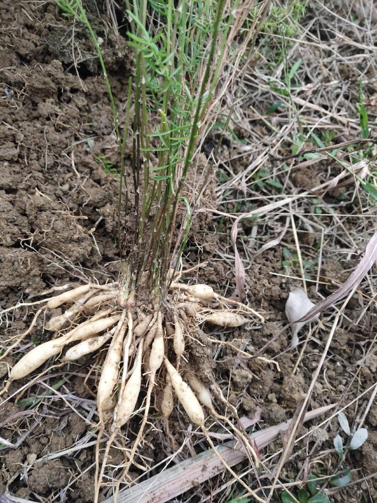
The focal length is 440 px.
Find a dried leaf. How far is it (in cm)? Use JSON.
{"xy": [235, 233], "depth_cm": 46.0}
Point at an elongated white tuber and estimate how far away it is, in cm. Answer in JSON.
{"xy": [110, 370], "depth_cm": 37.8}
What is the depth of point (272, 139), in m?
0.550
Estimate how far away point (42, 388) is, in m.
0.405
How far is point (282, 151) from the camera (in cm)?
55.1
